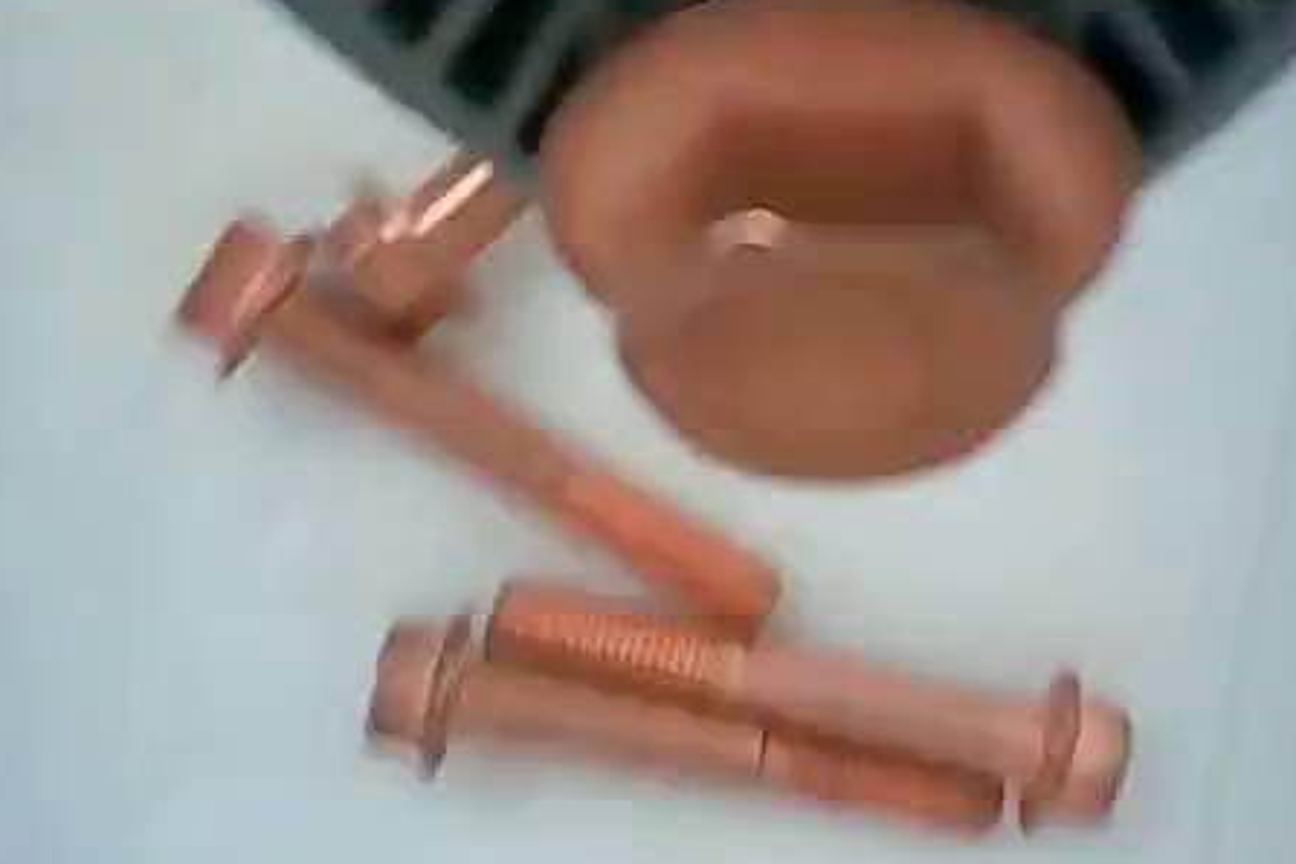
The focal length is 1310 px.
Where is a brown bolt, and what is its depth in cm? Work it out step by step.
Location: (1062, 746)
Edges: (491, 653), (1126, 762)
Span in the image = √((1126 - 491)² + (762 - 653)²) = 644 px
Real span ≈ 13.8 cm
Depth = focal length × real span / span in the image = 1310 × 13.8 / 644 = 28.1 cm
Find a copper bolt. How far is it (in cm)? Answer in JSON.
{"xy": [439, 694], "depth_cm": 29.7}
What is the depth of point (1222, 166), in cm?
32.9
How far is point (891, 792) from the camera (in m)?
0.293
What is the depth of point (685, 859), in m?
0.308
